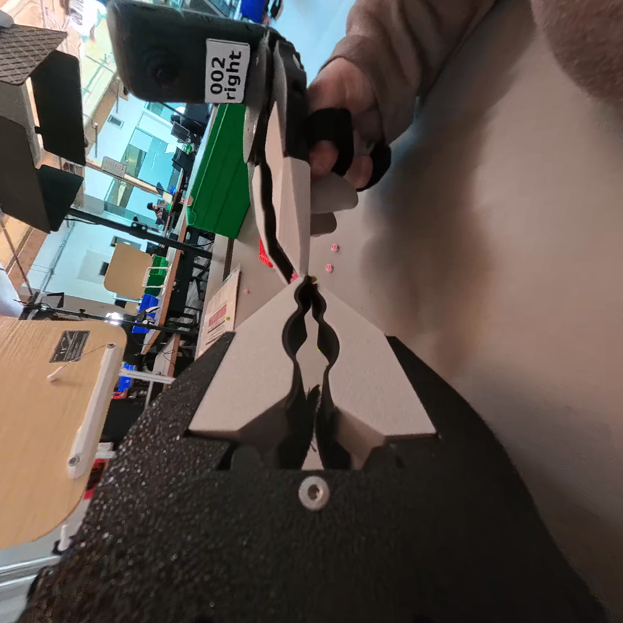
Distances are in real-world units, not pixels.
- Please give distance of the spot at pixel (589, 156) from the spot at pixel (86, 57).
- Approximately 793.1 cm.
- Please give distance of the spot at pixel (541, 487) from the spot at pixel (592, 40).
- Approximately 16.9 cm.
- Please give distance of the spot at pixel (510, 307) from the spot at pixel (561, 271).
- Approximately 2.5 cm.
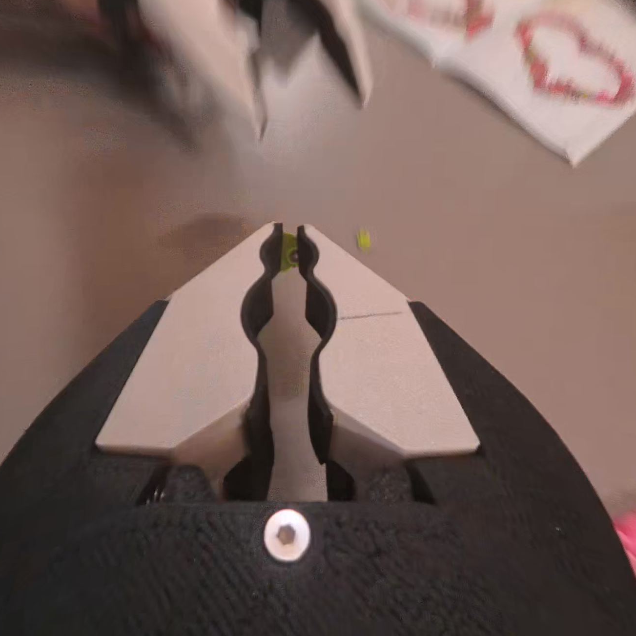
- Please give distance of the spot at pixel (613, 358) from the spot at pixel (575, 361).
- Approximately 2.1 cm.
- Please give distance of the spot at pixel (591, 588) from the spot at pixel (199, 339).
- Approximately 7.2 cm.
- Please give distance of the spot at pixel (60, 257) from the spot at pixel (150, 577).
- Approximately 20.4 cm.
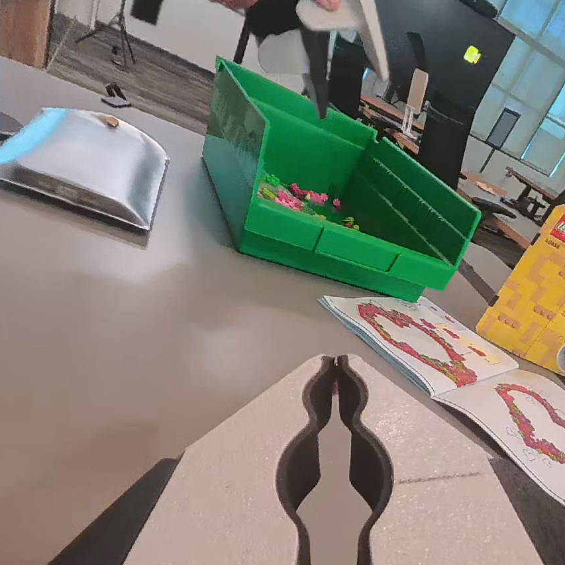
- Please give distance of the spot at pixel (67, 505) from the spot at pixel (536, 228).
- Approximately 297.5 cm.
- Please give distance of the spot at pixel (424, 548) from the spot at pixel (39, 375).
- Approximately 21.6 cm.
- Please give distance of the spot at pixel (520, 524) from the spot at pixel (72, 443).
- Approximately 18.8 cm.
